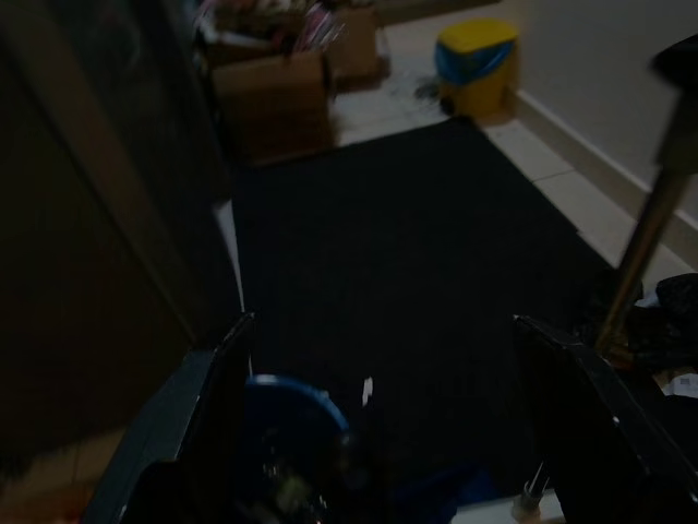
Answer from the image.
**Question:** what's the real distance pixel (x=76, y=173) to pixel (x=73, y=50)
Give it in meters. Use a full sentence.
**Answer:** The vector from pixel (x=76, y=173) to pixel (x=73, y=50) has a length of 0.129 meters.

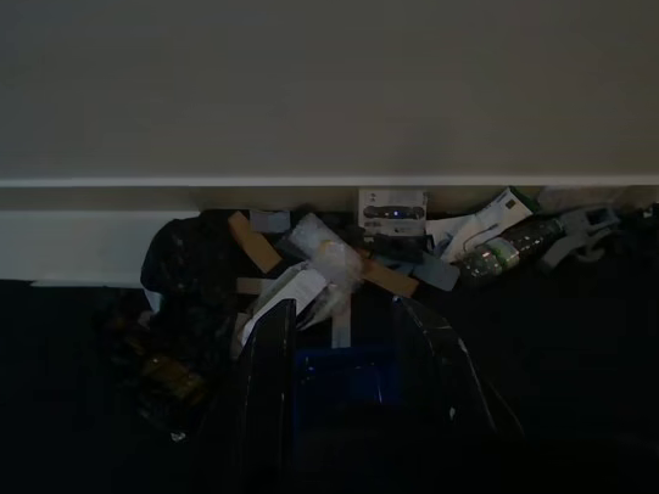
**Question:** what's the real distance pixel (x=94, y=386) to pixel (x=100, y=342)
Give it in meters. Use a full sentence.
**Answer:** The vector from pixel (x=94, y=386) to pixel (x=100, y=342) has a length of 0.082 meters.

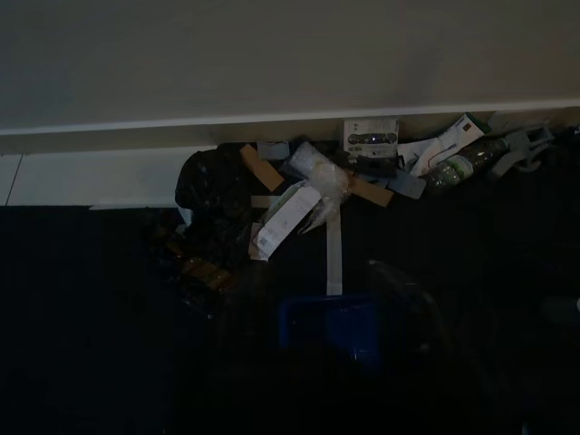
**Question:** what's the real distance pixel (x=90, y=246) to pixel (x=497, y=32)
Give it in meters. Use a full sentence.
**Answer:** The vector from pixel (x=90, y=246) to pixel (x=497, y=32) has a length of 0.885 meters.

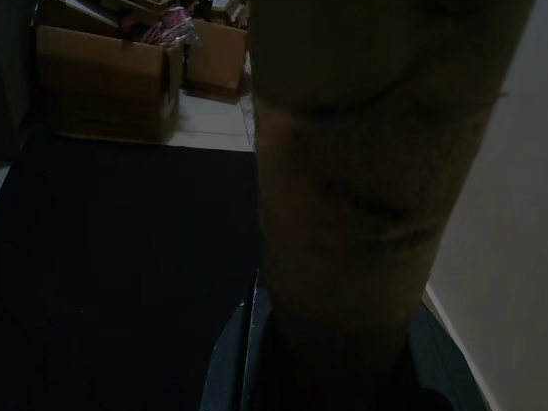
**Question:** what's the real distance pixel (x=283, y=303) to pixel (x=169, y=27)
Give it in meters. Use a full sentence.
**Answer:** The vector from pixel (x=283, y=303) to pixel (x=169, y=27) has a length of 1.299 meters.

